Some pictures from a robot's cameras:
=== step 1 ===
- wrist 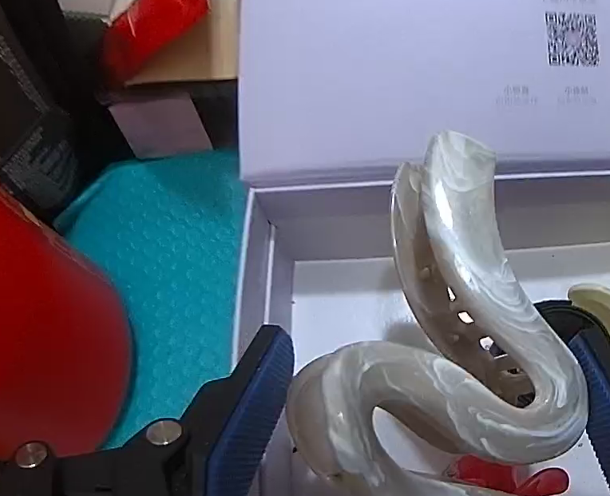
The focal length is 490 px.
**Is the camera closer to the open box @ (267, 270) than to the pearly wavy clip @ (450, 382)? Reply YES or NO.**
NO.

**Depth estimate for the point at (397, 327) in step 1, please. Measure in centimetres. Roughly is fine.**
19

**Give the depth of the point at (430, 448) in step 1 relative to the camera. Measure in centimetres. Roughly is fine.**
16

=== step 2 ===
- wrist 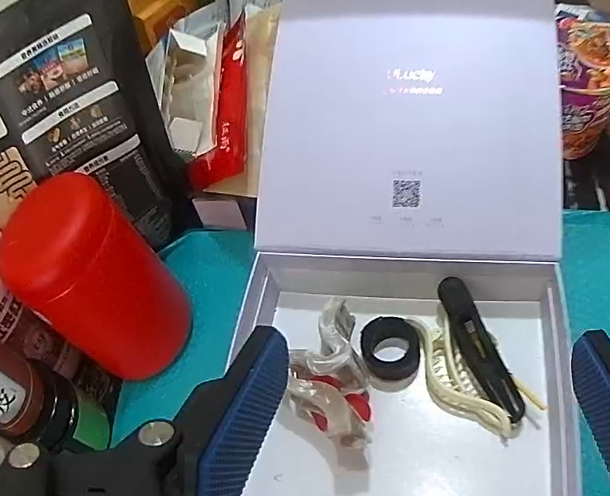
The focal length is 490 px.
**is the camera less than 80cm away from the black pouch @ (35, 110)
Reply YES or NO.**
YES.

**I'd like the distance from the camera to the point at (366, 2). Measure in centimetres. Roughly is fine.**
35

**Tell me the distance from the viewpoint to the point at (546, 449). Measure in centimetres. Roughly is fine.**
29

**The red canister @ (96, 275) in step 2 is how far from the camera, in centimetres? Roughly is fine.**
31

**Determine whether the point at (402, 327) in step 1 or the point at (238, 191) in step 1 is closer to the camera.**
point at (402, 327) in step 1

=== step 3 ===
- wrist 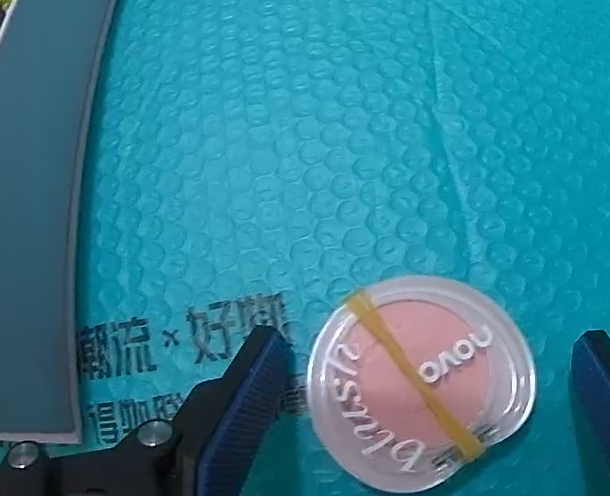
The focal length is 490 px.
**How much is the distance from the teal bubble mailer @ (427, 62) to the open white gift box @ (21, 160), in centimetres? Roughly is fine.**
13

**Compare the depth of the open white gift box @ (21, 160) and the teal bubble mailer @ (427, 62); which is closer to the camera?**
open white gift box

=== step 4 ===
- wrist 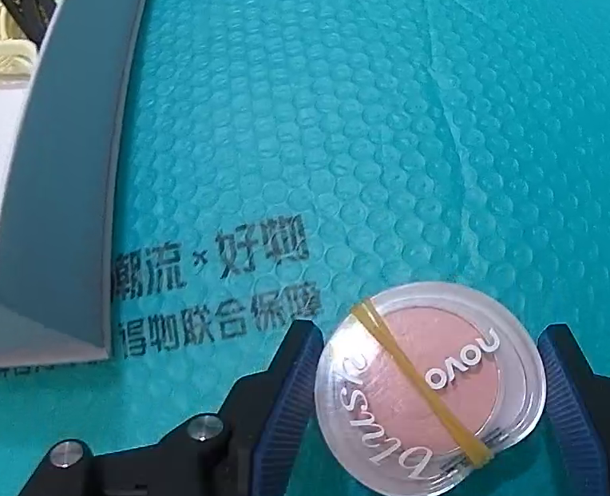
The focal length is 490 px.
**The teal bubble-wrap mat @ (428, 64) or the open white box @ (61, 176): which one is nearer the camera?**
open white box

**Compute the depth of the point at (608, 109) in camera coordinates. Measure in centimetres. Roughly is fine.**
15

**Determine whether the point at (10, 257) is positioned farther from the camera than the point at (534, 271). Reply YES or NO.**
NO.

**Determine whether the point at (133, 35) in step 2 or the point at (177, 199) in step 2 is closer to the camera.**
point at (133, 35) in step 2

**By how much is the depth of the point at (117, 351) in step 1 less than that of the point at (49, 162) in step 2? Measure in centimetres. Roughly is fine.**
15

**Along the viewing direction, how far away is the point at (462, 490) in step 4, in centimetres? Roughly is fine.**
12

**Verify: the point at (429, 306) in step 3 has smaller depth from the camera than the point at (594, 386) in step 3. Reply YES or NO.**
NO.

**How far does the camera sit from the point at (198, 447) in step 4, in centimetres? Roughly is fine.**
8

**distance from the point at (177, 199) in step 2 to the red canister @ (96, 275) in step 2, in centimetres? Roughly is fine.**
14

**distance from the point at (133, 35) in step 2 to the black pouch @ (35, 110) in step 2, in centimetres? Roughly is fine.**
9

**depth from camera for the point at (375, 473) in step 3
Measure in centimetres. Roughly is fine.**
11

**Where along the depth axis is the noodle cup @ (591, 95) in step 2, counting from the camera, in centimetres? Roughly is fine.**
36

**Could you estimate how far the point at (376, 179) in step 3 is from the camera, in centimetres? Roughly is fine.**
14

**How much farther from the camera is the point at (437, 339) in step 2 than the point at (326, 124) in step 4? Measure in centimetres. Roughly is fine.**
17

